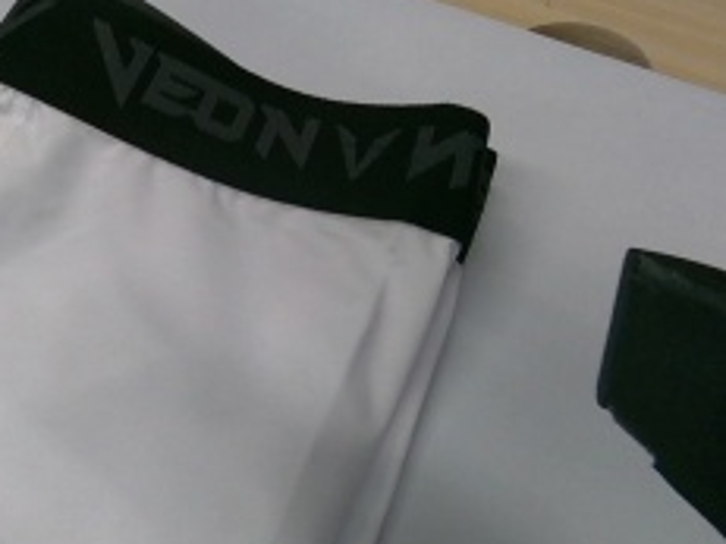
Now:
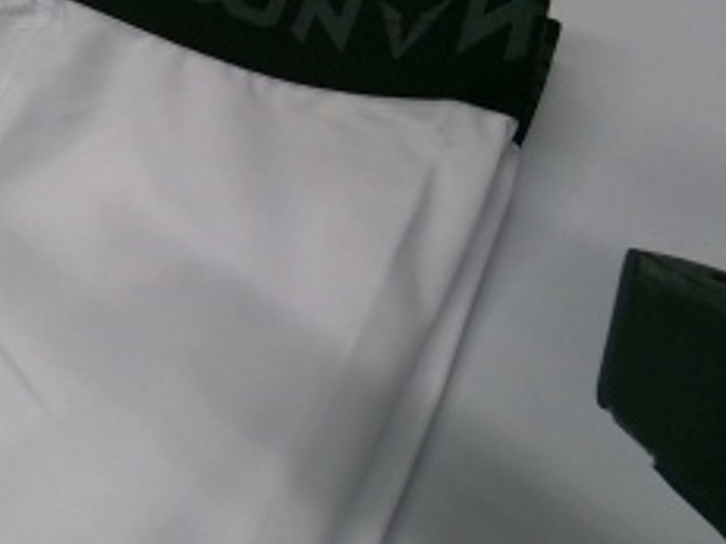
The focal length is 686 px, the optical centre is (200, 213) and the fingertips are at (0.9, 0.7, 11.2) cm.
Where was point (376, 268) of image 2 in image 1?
[333, 376]
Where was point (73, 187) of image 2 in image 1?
[39, 282]
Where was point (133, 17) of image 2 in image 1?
[106, 124]
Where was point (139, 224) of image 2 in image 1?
[104, 323]
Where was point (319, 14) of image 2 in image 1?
[280, 132]
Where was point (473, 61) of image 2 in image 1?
[420, 187]
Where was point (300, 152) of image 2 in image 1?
[262, 261]
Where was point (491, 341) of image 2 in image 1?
[439, 449]
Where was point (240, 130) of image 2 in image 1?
[205, 237]
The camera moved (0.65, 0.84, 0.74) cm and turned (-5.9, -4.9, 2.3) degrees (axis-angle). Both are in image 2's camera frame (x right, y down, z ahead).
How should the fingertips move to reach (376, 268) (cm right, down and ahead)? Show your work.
Match in image 1: (333, 376)
Lens distortion: small
Without the rotation = (333, 376) rotated by (5.9, 4.9, -2.3) degrees = (397, 299)
Disparity in y = 299 - 268 = 31 px
Pixels from centre = 299 - 213 = 86 px
Depth = (focal length · move down - pixels from centre · move ahead) / disparity = (686 · 0.84 - 86 · 0.74) / 31 = (576.24 - 63.64) / 31 = 512.6 / 31 = 16.5 cm
Right of the camera = (x - centre x) · depth / focal length = (376 - 200) · 16.5 / 686 = 4.2 cm
Down from the camera = (y - centre y) · depth / focal length = (268 - 213) · 16.5 / 686 = 1.3 cm
From the fingertips = (right, down, depth) - fingertips = (4.2, 1.3, 16.5) - (0.9, 0.7, 11.2) = (3.3, 0.6, 5.3) cm
Would the fingertips close on that exact spot? no
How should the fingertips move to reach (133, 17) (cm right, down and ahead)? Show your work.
Match in image 1: (106, 124)
Lens distortion: small
Without the rotation = (106, 124) rotated by (5.9, 4.9, -2.3) degrees = (159, 55)
Disparity in y = 55 - 17 = 38 px
Pixels from centre = 55 - 213 = -158 px
Depth = (focal length · move down - pixels from centre · move ahead) / disparity = (686 · 0.84 - (-158) · 0.74) / 38 = (576.24 - (-116.92)) / 38 = 693.16 / 38 = 18.2 cm
Right of the camera = (x - centre x) · depth / focal length = (133 - 200) · 18.2 / 686 = -1.8 cm
Down from the camera = (y - centre y) · depth / focal length = (17 - 213) · 18.2 / 686 = -5.2 cm
From the fingertips = (right, down, depth) - fingertips = (-1.8, -5.2, 18.2) - (0.9, 0.7, 11.2) = (-2.7, -5.9, 7.0) cm
Would the fingertips close on that exact spot? no
